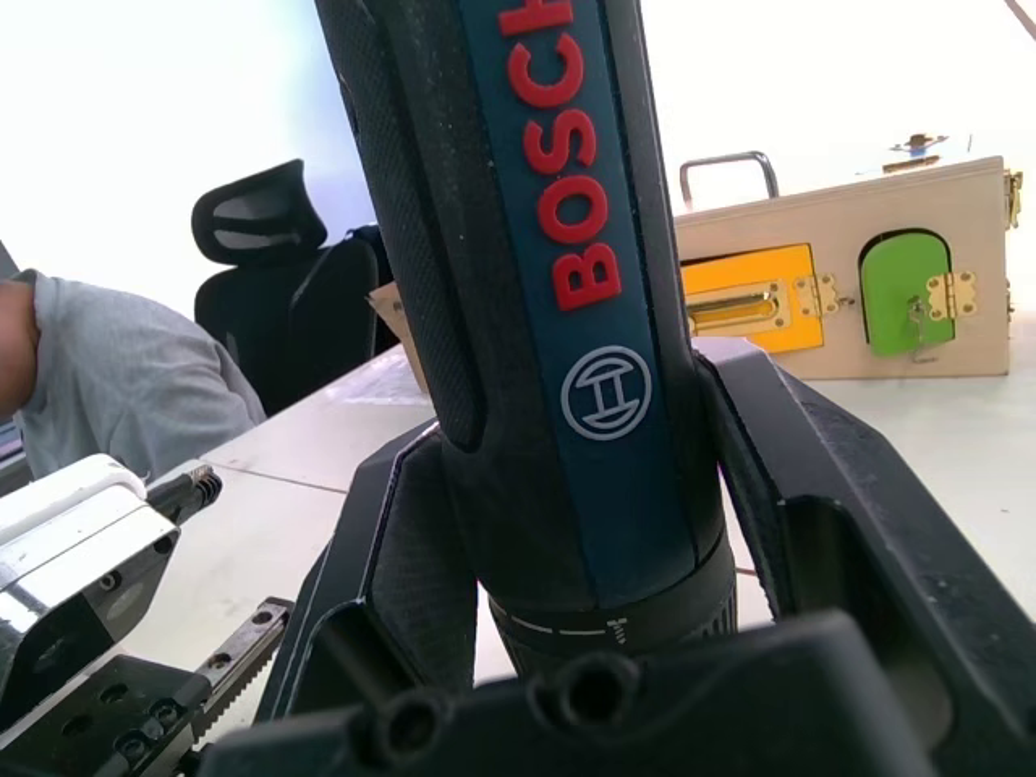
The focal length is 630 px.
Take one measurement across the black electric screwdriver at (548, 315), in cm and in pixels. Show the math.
Real size ≈ 3.0 cm
Edges: (415, 338), (680, 293)
Size in the image = √((680 - 415)² + (338 - 293)²) = 269 px
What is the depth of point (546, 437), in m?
0.069
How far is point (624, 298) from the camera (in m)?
0.067
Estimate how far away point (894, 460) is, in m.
0.061
